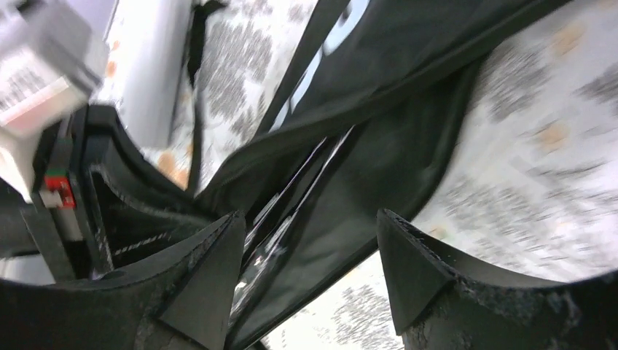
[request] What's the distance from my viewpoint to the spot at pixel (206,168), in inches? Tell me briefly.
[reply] Close to 13.9 inches.
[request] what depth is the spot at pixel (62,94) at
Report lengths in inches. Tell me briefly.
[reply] Estimated at 4.5 inches.
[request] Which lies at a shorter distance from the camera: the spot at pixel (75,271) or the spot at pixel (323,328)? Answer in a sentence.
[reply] The spot at pixel (75,271) sits closer.
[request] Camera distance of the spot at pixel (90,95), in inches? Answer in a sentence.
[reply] I'd say 4.6 inches.
